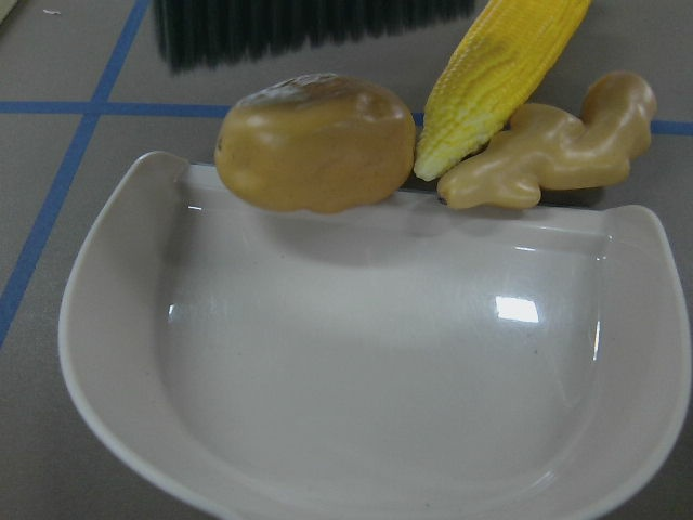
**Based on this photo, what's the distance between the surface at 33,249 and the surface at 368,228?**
The distance is about 165 millimeters.

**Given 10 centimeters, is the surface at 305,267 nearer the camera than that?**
No.

